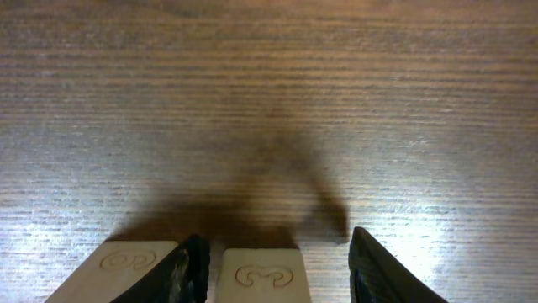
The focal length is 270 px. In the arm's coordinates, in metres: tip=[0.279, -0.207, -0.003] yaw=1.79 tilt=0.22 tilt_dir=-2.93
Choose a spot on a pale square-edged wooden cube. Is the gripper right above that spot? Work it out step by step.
Pale square-edged wooden cube: at (261, 276)
Where the gripper would land: (266, 248)
Error right in the picture ≈ -0.002 m
Error up in the picture ≈ -0.003 m
Picture right, in the arm's axes = (cos(yaw), sin(yaw)) = (cos(1.79), sin(1.79)) = (-0.217, 0.976)
Picture up, in the arm's axes = (-sin(yaw), cos(yaw)) = (-0.976, -0.217)
Move = error right × picture right + error up × picture up = -0.002 × (-0.217, 0.976) + (-0.003) × (-0.976, -0.217) = (0.003, -0.001) m
Target = tip + move = (0.279, -0.207) + (0.003, -0.001) = (0.282, -0.208) m
Length of the move = √(0.003² + (-0.001)²) = 0.003 m
Lined up (within 0.02 m)? 0.003 < 0.02, so yes
